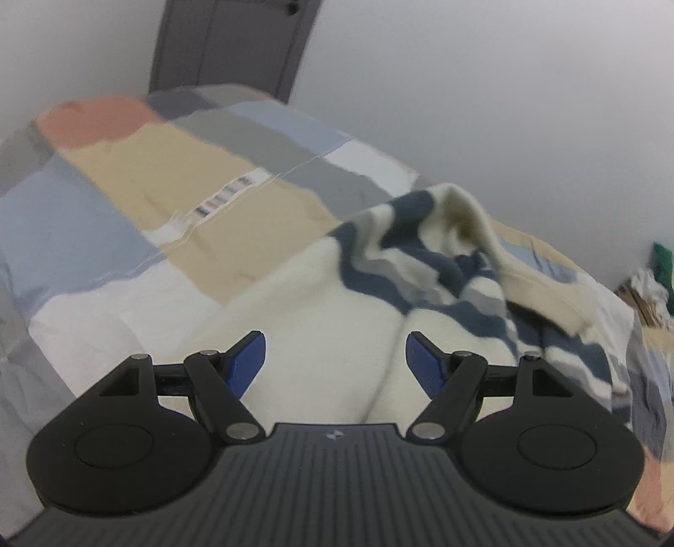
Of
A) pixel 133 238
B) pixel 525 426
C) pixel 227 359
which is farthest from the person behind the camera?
pixel 133 238

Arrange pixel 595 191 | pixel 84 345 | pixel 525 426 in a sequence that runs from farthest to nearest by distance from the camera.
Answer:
1. pixel 595 191
2. pixel 84 345
3. pixel 525 426

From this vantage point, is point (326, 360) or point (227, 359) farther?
point (326, 360)

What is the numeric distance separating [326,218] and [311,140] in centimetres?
29.0

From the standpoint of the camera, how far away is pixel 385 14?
0.850 meters

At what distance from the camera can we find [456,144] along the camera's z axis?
39.79 inches

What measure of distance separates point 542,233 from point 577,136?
414 millimetres

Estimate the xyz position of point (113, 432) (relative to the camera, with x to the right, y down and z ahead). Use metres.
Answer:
(-0.050, 0.037, 0.048)

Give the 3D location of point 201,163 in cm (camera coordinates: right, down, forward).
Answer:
(-20.7, -15.9, 42.9)

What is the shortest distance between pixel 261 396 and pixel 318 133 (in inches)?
23.82

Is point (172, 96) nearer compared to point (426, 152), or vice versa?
point (172, 96)

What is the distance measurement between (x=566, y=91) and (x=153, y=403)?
125.0 centimetres

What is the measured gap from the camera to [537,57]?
711 millimetres

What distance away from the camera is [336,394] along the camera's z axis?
0.771 ft

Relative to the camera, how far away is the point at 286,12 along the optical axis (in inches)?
37.99

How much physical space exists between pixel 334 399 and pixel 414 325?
0.112 m

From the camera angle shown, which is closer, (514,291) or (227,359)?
(227,359)

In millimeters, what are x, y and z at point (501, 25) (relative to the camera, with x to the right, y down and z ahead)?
(571, -829, 704)

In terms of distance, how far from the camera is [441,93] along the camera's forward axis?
37.06 inches

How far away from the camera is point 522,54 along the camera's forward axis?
28.75 inches

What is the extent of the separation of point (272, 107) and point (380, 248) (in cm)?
55.6

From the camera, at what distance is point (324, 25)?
95.5 cm

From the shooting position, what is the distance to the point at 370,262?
1.136 feet
